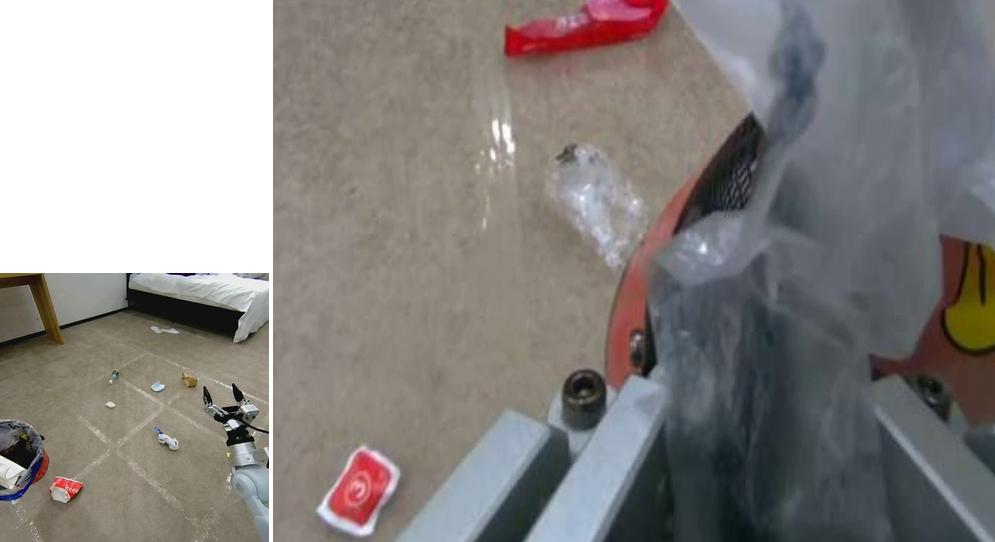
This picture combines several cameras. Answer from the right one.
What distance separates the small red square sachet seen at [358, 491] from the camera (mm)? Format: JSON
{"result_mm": 405}

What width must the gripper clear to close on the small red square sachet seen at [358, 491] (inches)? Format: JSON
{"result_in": 1.6}

